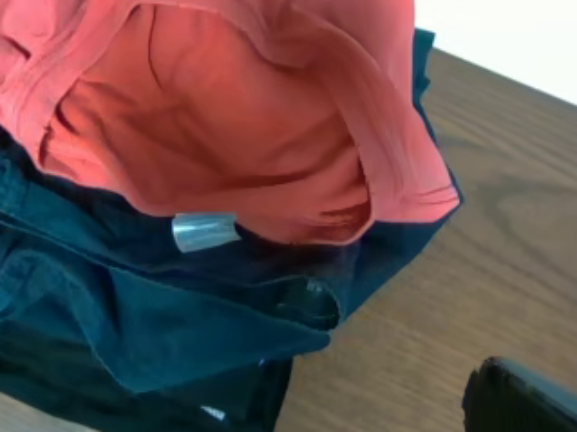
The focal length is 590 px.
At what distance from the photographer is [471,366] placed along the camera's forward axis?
41.6 cm

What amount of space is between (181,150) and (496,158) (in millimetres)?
273

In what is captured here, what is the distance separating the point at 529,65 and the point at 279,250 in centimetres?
28.4

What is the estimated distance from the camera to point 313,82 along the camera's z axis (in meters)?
0.293

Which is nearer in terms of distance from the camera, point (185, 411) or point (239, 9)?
point (239, 9)

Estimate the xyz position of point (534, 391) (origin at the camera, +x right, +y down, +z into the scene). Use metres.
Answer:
(0.033, 0.024, 0.089)

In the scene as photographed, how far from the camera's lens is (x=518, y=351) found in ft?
1.397

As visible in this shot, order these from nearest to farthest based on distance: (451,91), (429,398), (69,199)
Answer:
(69,199), (429,398), (451,91)

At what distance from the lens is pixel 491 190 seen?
0.453m

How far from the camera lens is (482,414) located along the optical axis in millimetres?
100

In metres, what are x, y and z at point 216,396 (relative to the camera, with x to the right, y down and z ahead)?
(-0.043, 0.104, 0.342)

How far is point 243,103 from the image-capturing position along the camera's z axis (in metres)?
0.280

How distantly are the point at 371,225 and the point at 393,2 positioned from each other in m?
0.117

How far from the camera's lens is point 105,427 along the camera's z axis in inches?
13.65

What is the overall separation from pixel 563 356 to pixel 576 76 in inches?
7.83

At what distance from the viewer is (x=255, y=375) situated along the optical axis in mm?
339

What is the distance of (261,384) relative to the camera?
0.352 m

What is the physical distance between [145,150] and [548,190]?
31.8 cm

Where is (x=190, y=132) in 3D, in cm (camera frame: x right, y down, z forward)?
(-4.7, -4.0, 27.7)

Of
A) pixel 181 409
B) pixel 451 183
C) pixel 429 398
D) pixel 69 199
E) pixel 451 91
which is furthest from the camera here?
pixel 451 91

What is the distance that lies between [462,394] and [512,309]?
7.0 cm

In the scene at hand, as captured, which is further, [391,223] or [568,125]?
[568,125]
